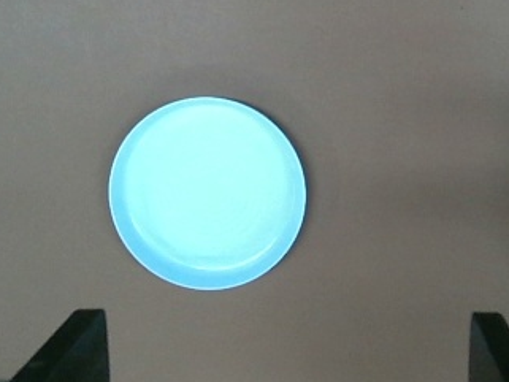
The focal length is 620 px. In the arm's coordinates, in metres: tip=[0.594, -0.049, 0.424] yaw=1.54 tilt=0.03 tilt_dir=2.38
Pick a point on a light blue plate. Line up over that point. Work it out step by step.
Light blue plate: pixel (206, 175)
Where the gripper would land: (309, 148)
Offset right in the image ≈ -0.099 m
Offset up in the image ≈ -0.024 m
Image right, in the arm's axes = (cos(yaw), sin(yaw)) = (cos(1.54), sin(1.54)) = (0.031, 1.000)
Image up, in the arm's axes = (-sin(yaw), cos(yaw)) = (-1.000, 0.031)
Move = offset right × image right + offset up × image up = -0.099 × (0.031, 1.000) + (-0.024) × (-1.000, 0.031) = (0.021, -0.100) m
Target = tip + move = (0.594, -0.049) + (0.021, -0.100) = (0.615, -0.149) m
Length of the move = √(0.021² + (-0.100)²) = 0.102 m
Lined up already (within 0.02 m)? 0.102 ≥ 0.02, so no
